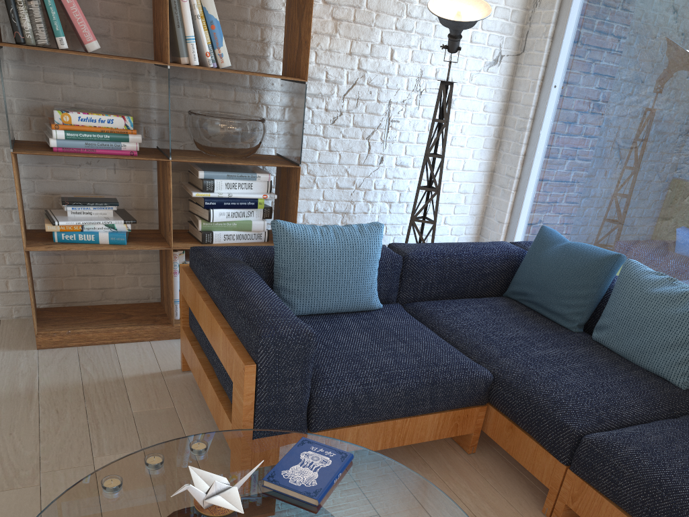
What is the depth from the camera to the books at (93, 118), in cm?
272.4
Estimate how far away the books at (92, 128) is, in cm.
273.9
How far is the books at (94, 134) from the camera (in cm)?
273.7
